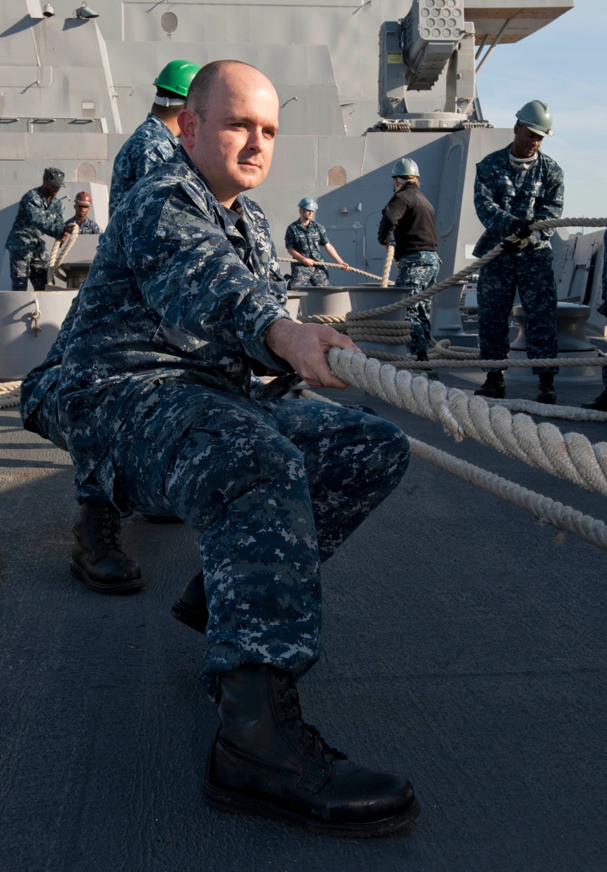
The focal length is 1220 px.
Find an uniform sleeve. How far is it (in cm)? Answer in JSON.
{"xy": [201, 279], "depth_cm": 223.7}
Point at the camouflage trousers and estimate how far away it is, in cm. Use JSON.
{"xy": [256, 506], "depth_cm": 213.2}
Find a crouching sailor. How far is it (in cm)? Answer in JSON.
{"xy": [230, 448], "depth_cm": 215.2}
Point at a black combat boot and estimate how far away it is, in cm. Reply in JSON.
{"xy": [294, 765], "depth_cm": 208.5}
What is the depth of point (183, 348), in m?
2.42
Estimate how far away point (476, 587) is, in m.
3.01
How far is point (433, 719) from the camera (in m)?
2.35
